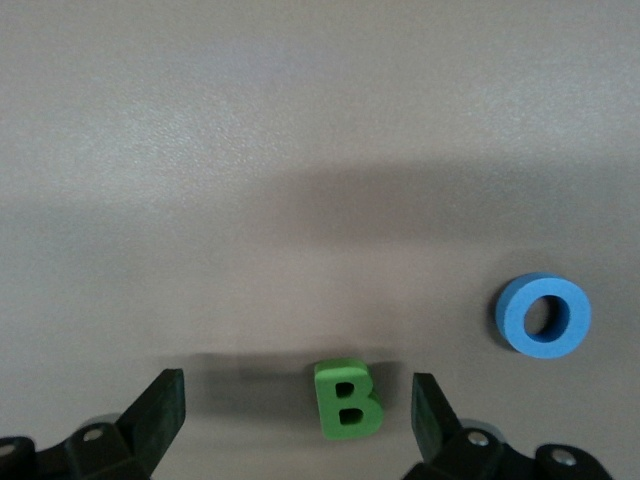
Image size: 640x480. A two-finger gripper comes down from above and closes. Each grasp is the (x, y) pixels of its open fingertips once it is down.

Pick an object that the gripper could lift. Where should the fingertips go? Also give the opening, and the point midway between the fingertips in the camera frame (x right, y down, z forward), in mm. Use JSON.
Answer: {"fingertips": [[292, 398], [406, 392]], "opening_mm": 47, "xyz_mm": [11, 62, 159]}

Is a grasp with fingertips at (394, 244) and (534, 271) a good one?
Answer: No

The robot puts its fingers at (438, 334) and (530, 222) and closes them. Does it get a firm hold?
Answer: No

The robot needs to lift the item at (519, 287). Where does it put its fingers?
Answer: [[493, 366], [582, 255]]

